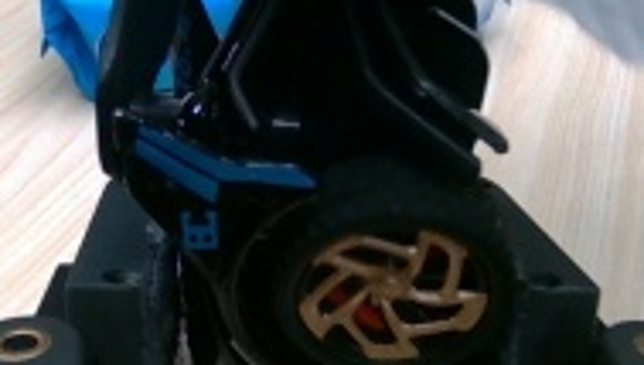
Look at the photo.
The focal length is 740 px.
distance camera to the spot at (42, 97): 35 centimetres.
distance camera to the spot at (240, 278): 8 centimetres.
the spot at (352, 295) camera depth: 8 centimetres.
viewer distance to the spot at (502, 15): 40 centimetres.
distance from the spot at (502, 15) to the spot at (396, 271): 35 centimetres.
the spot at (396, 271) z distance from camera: 8 centimetres.
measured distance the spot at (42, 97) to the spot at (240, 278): 31 centimetres.
